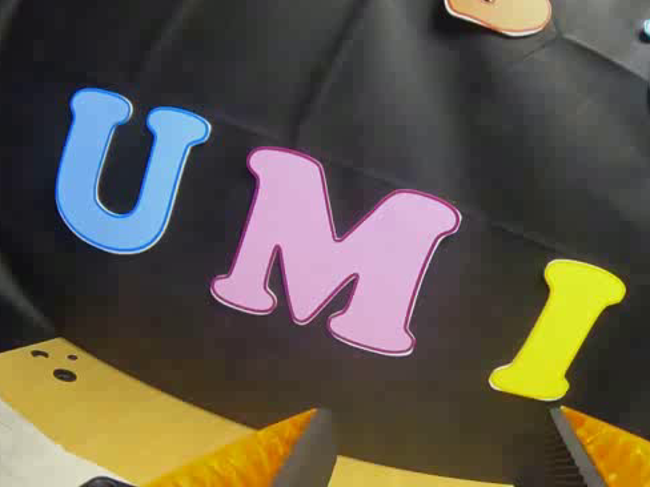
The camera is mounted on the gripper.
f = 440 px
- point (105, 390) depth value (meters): 0.778
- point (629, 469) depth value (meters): 0.074
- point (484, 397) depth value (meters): 0.705
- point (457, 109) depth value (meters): 0.646
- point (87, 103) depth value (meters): 0.705
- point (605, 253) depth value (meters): 0.622
